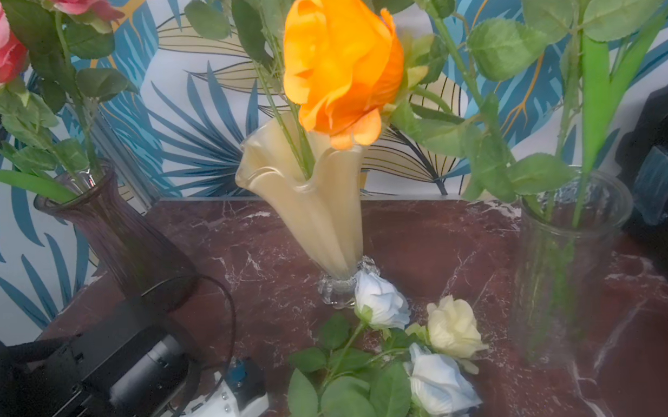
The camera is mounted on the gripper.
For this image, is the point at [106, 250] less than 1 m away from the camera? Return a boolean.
True
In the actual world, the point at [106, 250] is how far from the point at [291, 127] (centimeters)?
30.5 cm
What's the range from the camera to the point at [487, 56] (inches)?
8.8 in
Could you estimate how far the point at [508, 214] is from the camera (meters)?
0.543 m
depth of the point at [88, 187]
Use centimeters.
47.7 cm
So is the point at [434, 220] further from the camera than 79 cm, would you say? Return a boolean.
False
